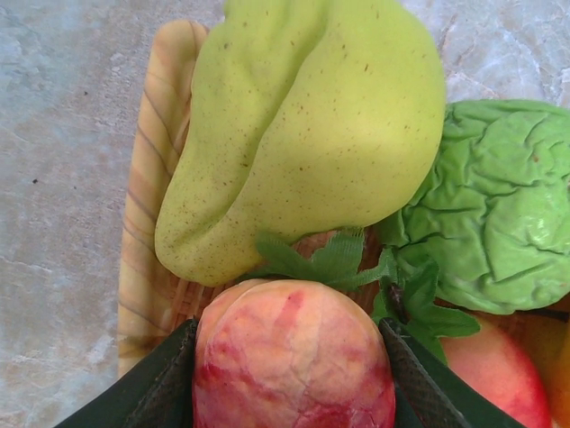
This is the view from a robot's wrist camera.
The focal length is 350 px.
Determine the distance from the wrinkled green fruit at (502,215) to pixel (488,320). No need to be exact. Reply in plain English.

The 3D distance between the wrinkled green fruit at (502,215) and pixel (488,320) comes to 0.04 m.

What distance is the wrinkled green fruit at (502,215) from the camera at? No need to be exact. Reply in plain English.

The camera sees the wrinkled green fruit at (502,215) at a depth of 0.09 m.

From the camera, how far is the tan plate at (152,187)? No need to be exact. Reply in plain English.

The tan plate at (152,187) is at a depth of 0.10 m.

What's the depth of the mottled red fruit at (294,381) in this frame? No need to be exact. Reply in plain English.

The distance between the lens and the mottled red fruit at (294,381) is 0.07 m.

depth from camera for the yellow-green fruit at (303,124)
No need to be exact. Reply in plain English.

The depth of the yellow-green fruit at (303,124) is 0.07 m.

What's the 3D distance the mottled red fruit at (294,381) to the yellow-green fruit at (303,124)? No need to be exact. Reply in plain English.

The segment joining the mottled red fruit at (294,381) and the yellow-green fruit at (303,124) has a length of 0.05 m.

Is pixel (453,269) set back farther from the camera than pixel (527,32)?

nope

